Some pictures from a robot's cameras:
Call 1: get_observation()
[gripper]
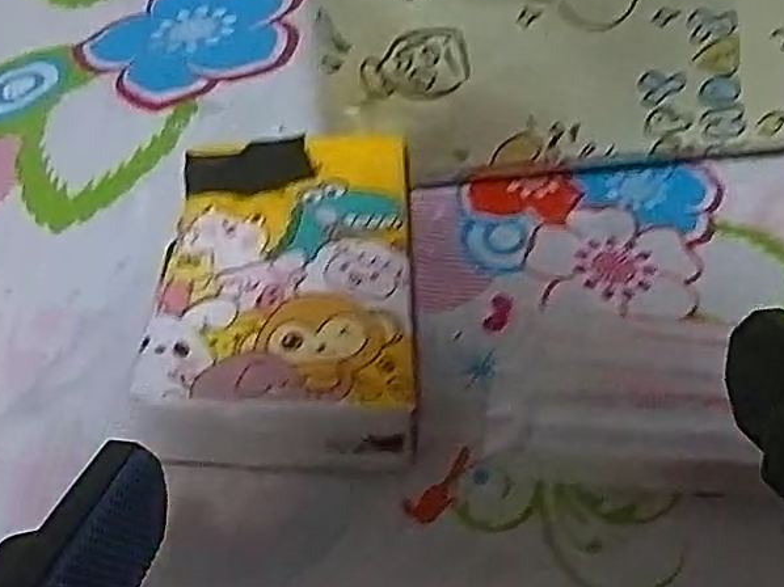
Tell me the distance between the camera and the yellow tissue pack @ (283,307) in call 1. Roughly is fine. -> 144 mm from the camera.
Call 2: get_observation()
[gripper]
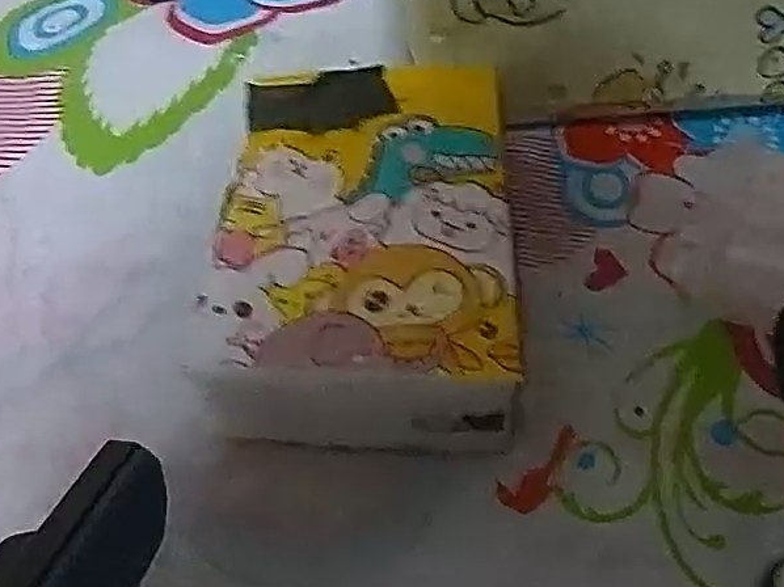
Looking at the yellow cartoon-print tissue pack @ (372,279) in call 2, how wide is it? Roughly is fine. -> About 48 mm.
